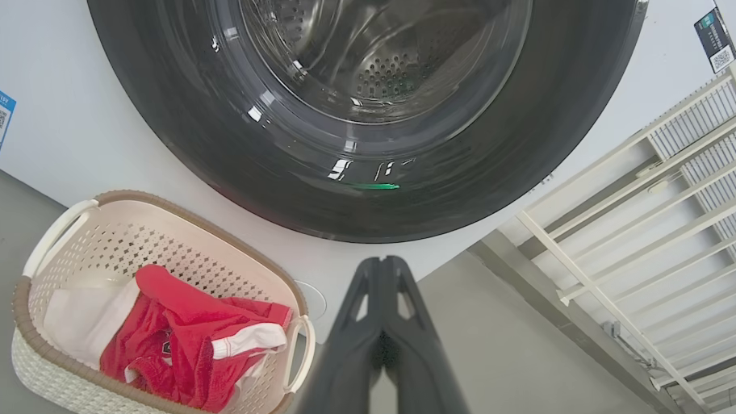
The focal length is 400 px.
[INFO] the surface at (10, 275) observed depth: 0.44 m
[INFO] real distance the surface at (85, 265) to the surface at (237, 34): 0.32 m
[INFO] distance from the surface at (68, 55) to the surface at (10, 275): 0.25 m
